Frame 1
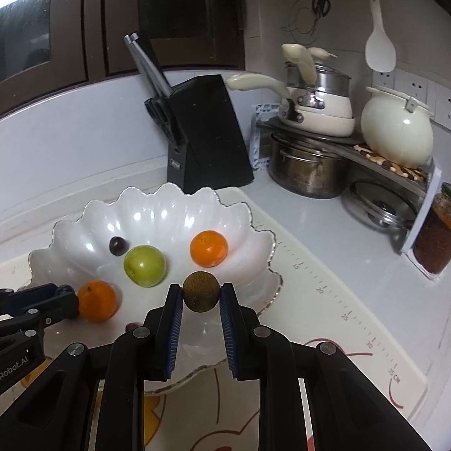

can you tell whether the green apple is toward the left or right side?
Left
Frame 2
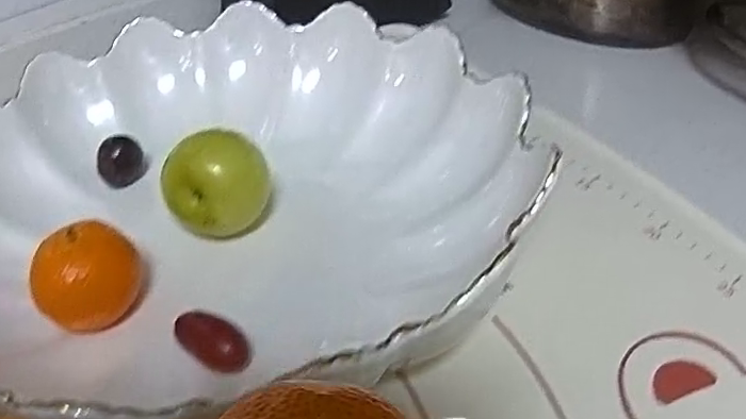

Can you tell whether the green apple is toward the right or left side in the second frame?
Left
